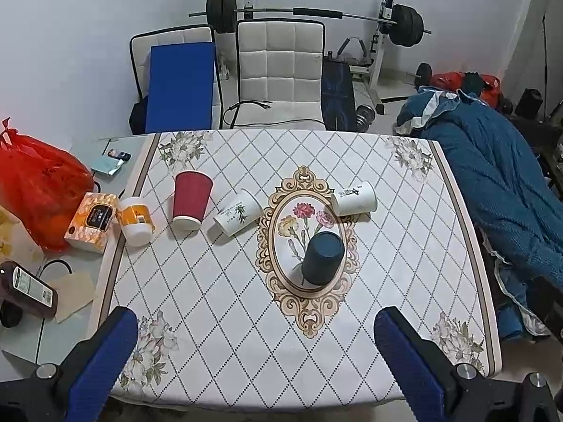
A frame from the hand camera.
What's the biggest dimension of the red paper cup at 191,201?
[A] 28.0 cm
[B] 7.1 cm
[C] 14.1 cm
C

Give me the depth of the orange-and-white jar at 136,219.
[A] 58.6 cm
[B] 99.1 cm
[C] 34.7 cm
A

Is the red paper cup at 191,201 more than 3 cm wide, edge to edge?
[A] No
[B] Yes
B

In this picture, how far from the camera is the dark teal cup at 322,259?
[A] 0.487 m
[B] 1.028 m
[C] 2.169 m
A

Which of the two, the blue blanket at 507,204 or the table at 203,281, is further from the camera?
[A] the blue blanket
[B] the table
A

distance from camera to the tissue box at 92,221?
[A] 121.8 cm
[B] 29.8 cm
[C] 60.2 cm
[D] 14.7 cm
C

